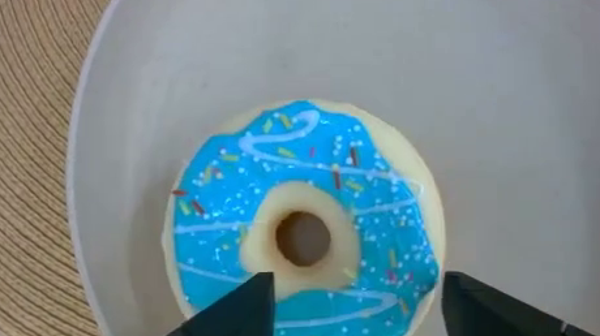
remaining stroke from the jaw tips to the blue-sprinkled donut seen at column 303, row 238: 2.1 cm
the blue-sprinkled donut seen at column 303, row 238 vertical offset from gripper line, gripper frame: 0.8 cm up
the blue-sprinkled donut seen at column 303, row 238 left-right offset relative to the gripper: 1.8 cm to the left
